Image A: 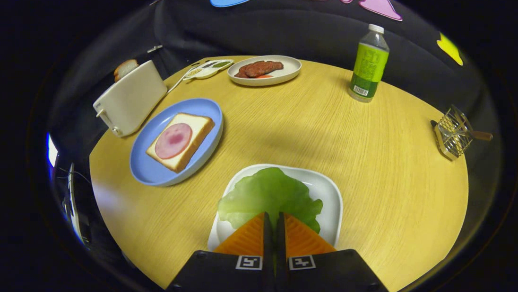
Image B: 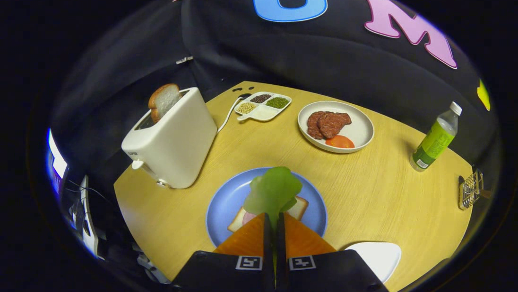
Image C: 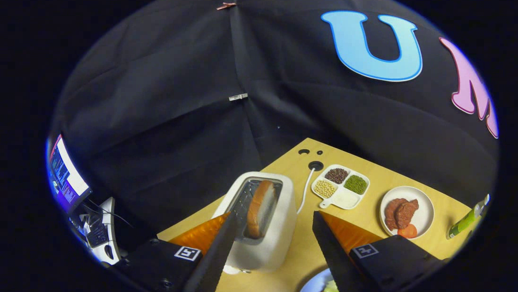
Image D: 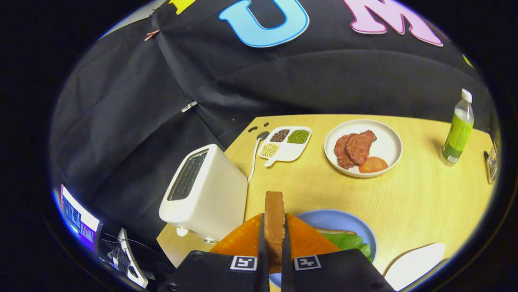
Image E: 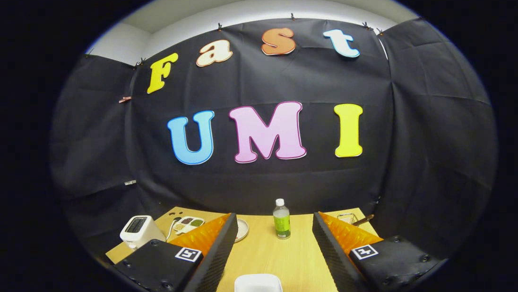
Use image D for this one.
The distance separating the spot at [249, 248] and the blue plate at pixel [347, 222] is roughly 23 cm.
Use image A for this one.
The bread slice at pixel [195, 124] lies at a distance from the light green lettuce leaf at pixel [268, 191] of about 18 cm.
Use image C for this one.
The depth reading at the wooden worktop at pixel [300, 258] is 25 cm.
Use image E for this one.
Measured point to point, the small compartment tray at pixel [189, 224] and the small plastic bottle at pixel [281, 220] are 51 cm apart.
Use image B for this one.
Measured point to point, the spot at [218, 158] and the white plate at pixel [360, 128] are 38 cm apart.
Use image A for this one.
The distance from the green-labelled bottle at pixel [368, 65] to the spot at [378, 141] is 16 cm.
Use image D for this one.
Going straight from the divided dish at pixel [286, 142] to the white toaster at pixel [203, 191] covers 30 cm.
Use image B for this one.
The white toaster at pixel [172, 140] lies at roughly 26 cm from the camera.
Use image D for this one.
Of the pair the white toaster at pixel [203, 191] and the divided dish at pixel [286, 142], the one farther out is the divided dish.
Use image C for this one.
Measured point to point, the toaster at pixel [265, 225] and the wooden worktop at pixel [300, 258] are 18 cm apart.
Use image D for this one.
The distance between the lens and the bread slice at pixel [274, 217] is 11 cm.
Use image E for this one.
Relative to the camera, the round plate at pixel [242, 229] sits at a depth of 61 cm.
